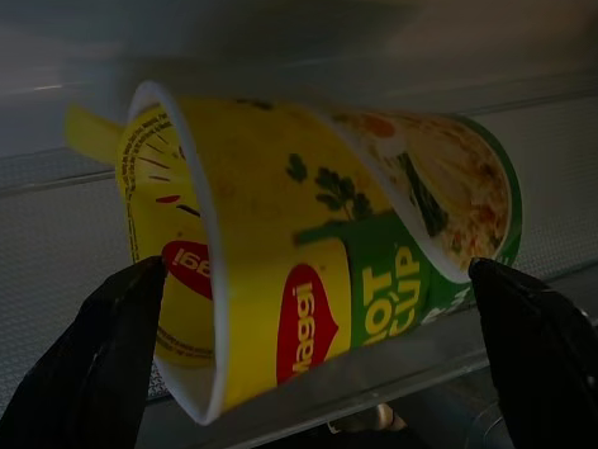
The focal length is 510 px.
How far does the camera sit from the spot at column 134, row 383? Approximately 0.085 meters.
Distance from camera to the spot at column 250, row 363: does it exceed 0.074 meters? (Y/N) Y.
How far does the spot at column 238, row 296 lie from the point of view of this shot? Approximately 0.102 meters.
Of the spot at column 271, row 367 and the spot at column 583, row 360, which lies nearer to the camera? The spot at column 583, row 360.
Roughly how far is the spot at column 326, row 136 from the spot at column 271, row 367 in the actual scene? Approximately 0.059 meters.
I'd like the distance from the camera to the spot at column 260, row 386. Approximately 0.115 meters.
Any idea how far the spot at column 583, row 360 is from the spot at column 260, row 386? Approximately 0.066 meters.
